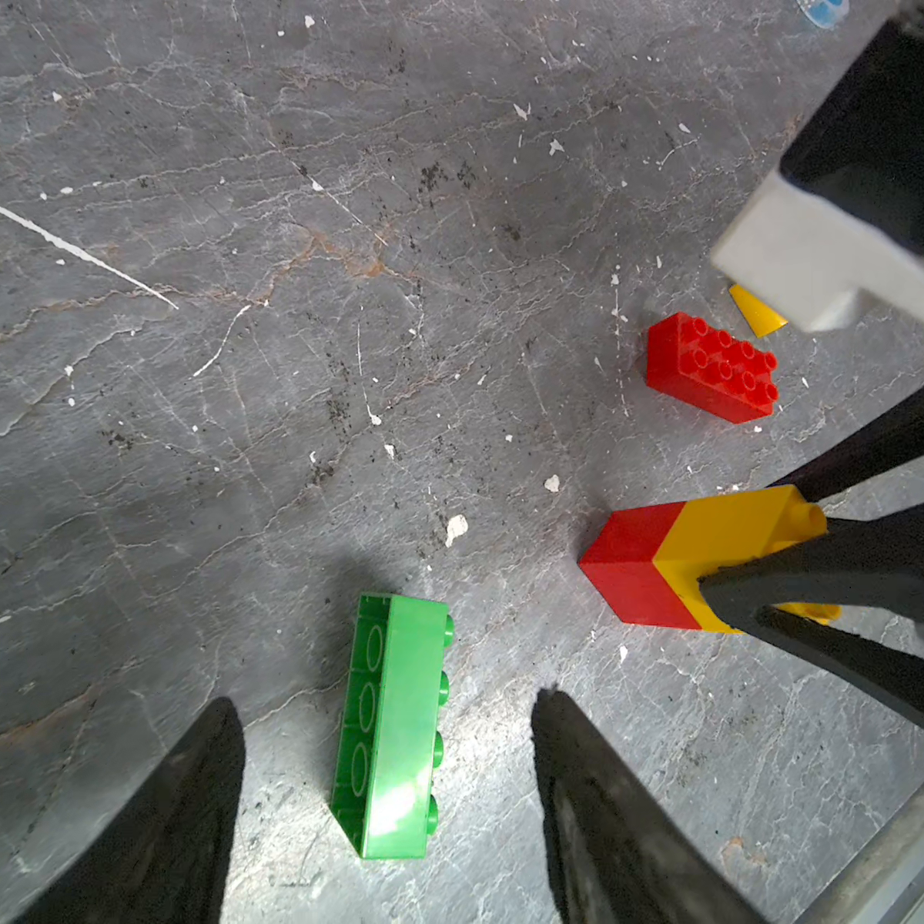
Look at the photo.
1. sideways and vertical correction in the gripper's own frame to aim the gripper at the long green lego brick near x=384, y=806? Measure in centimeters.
To line the gripper up with the long green lego brick near x=384, y=806 in its own frame, it should move 0.1 cm to the left and 5.7 cm down.
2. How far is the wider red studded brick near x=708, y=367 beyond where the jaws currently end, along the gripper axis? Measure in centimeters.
17.5 cm more.
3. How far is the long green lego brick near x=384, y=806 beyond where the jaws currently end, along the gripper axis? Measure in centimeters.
2.0 cm more.
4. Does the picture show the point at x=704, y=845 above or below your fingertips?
In the picture, the point at x=704, y=845 is below the fingertips.
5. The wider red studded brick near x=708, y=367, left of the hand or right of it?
It's right for the wider red studded brick near x=708, y=367.
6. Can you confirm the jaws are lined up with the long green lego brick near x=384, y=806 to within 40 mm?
no
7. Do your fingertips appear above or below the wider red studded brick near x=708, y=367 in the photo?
The fingertips appear below the wider red studded brick near x=708, y=367 in the photo.
